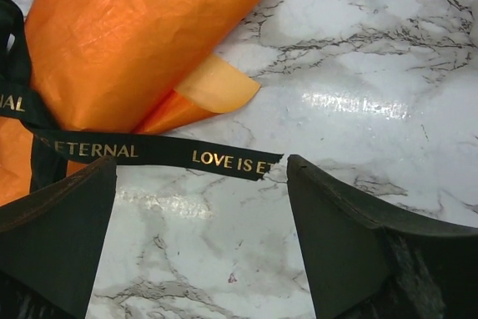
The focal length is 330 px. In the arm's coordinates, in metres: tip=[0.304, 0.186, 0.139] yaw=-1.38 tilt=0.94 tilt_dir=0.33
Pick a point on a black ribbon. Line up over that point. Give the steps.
Black ribbon: pixel (7, 95)
Where the gripper would land: (233, 151)
Offset right in the image ≈ -0.151 m
Offset up in the image ≈ 0.043 m
Image right, in the arm's axes = (cos(yaw), sin(yaw)) = (cos(-1.38), sin(-1.38)) = (0.190, -0.982)
Image up, in the arm's axes = (-sin(yaw), cos(yaw)) = (0.982, 0.190)
Move = offset right × image right + offset up × image up = -0.151 × (0.190, -0.982) + 0.043 × (0.982, 0.190) = (0.014, 0.156) m
Target = tip + move = (0.304, 0.186) + (0.014, 0.156) = (0.318, 0.342) m
Length of the move = √(0.014² + 0.156²) = 0.157 m
Lined up already (within 0.02 m)? 0.157 ≥ 0.02, so no
